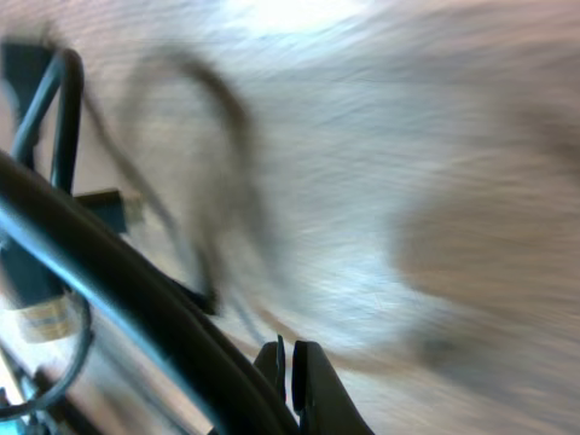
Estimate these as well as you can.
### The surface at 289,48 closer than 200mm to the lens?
Yep

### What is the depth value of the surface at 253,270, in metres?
Roughly 0.141m.

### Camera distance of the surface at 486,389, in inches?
It's roughly 3.9in from the lens.

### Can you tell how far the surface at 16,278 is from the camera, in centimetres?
It's about 13.9cm away.

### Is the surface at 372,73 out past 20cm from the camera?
Nope

